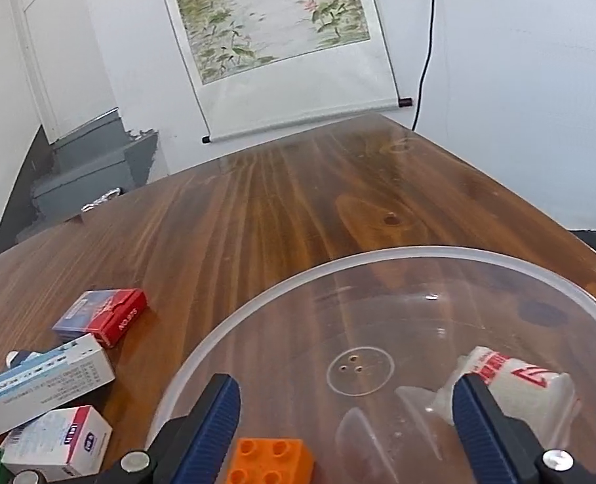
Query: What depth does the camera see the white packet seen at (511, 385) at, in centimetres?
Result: approximately 12.9 cm
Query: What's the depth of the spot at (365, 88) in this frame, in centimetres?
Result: approximately 116.3 cm
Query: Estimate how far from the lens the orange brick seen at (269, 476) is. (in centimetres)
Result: approximately 14.3 cm
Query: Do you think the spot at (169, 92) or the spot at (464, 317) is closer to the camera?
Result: the spot at (464, 317)
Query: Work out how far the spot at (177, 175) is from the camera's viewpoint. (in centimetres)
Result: approximately 78.4 cm
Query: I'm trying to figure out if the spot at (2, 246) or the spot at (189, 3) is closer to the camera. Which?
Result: the spot at (189, 3)
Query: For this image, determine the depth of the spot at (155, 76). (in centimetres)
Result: approximately 145.0 cm
